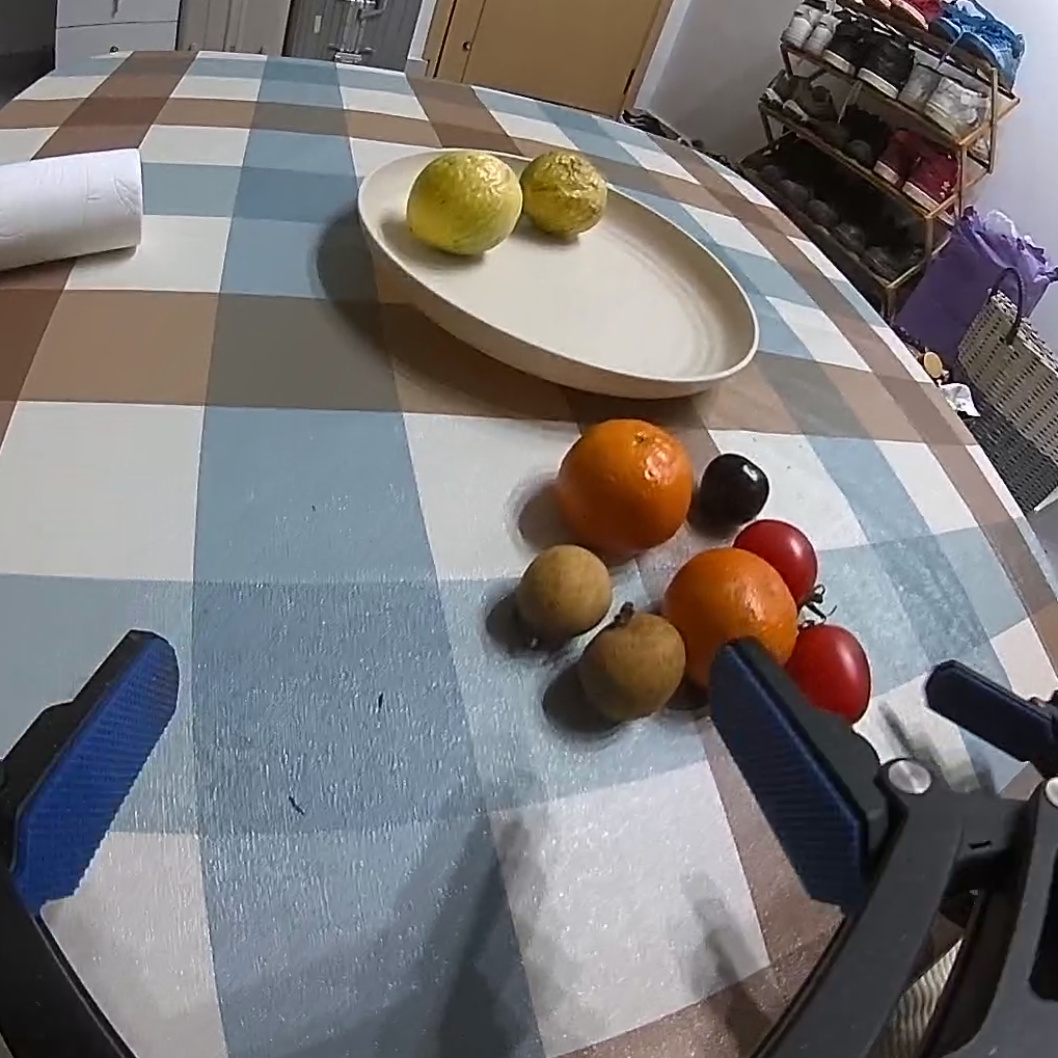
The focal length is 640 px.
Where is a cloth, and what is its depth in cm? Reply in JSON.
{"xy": [381, 900], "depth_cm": 11.3}
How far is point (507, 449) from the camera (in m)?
0.218
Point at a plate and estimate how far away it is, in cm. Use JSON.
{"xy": [617, 309], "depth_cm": 29.7}
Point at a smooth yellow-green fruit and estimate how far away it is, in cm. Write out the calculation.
Location: (467, 197)
Endpoints: (416, 177), (514, 226)
Size in the image = sqrt((514 - 416)^2 + (226 - 177)^2) = 110 px
True size: about 4.9 cm
Distance from the camera = focal length * true size / size in the image = 640 * 4.9 / 110 = 28.5 cm
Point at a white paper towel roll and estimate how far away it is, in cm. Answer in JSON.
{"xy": [11, 216], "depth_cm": 19.5}
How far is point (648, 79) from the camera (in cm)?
227.3
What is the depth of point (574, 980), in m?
0.105
